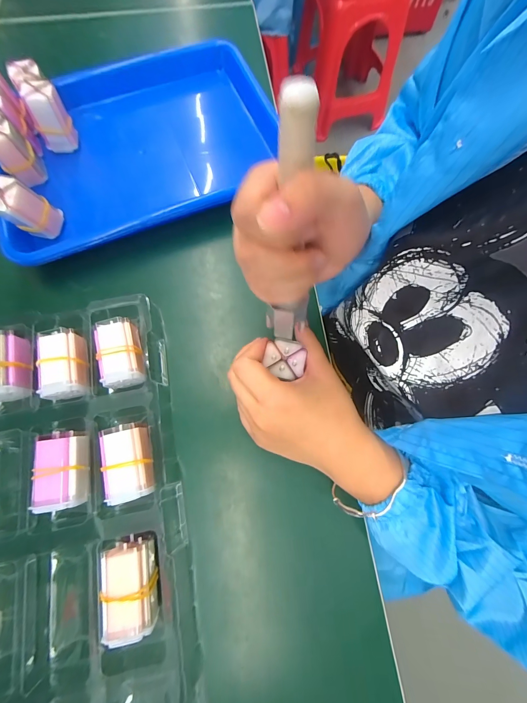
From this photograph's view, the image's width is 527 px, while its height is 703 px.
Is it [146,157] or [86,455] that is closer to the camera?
[86,455]

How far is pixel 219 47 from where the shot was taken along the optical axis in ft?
1.274

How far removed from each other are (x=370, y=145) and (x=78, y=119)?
0.367m

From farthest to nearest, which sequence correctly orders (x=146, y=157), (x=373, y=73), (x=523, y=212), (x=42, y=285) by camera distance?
(x=373, y=73), (x=146, y=157), (x=42, y=285), (x=523, y=212)

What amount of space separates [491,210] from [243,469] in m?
0.256

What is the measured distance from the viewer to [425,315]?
19.6 cm

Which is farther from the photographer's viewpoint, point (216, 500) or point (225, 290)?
point (225, 290)

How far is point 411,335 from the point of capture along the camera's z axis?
0.209 m

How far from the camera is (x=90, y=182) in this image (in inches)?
14.20

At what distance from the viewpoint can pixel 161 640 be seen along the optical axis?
23.1 centimetres

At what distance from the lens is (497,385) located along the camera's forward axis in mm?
157

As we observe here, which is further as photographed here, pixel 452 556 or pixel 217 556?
pixel 217 556

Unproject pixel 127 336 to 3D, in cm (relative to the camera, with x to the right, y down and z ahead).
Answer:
(-12.5, -1.4, 27.3)

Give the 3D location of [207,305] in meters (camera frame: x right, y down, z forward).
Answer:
(-0.060, -0.050, 0.316)

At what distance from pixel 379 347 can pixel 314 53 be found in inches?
66.69

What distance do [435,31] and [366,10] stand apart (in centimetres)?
101.3

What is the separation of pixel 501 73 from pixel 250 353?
0.655ft

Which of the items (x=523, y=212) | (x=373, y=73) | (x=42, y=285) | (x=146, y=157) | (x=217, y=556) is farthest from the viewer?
(x=373, y=73)

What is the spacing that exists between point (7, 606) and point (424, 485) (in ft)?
1.117

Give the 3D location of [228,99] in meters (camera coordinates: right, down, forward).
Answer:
(-0.047, -0.337, 0.396)

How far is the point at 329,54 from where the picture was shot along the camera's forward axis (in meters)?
1.033

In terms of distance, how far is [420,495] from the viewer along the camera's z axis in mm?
216

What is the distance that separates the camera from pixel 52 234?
1.052 feet
